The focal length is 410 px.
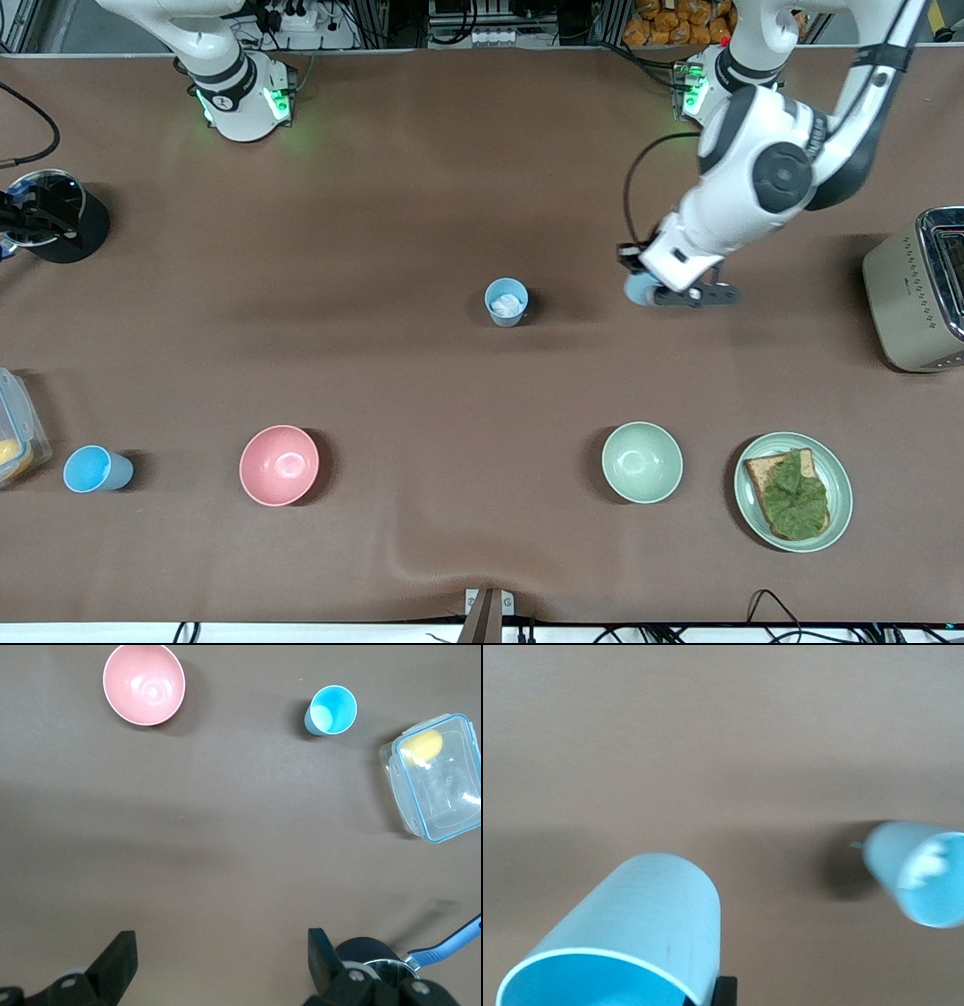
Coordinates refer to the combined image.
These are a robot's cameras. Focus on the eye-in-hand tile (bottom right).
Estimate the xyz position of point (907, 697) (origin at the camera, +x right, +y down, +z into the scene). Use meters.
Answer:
(0.151, -0.104, 0.339)

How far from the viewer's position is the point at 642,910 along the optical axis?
0.455ft

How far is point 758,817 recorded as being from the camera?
0.350 m

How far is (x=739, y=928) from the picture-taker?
14.75 inches

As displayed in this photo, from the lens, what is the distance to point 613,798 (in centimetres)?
33.2

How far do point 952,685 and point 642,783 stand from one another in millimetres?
267

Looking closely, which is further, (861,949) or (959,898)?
(861,949)

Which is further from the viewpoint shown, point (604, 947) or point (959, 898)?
point (959, 898)

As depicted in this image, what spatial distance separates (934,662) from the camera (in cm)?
33.5

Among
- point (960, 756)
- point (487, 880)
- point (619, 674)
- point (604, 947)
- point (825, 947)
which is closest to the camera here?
point (604, 947)

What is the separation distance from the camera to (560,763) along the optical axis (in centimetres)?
32.1

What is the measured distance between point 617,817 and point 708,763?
3.36 inches

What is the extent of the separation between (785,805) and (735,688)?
0.101 meters

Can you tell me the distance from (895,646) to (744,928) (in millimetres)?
267

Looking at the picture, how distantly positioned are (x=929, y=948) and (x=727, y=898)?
22.2 centimetres

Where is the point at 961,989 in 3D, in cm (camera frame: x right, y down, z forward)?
(26.1, 18.0, 42.6)

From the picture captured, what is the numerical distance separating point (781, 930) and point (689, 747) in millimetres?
186

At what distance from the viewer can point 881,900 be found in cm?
38.6

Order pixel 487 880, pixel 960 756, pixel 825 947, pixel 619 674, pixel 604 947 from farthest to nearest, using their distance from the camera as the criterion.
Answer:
1. pixel 825 947
2. pixel 960 756
3. pixel 487 880
4. pixel 619 674
5. pixel 604 947

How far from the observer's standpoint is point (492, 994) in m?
0.363

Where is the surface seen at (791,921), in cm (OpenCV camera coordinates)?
(6.4, 9.1, 37.9)

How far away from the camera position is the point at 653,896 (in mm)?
149
